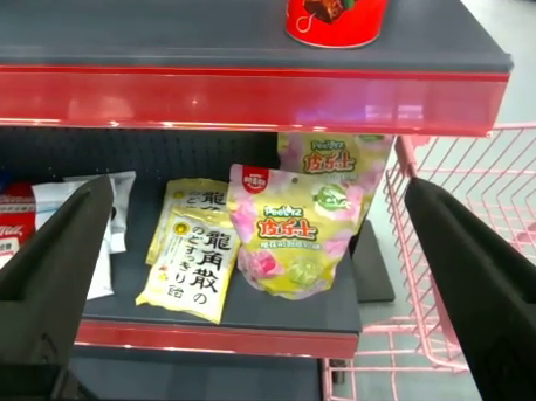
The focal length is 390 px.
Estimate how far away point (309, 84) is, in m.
0.247
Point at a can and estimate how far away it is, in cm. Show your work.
Position in the image: (335, 19)
Edge pixels: (287, 19), (382, 19)
Size in pixels = 382 - 287 = 95 px
Physical size ~ 6.0 cm
Distance = focal length * physical size / size in pixels = 390 * 6.0 / 95 = 24.6 cm
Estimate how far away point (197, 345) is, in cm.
57.8
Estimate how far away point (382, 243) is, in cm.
118.8
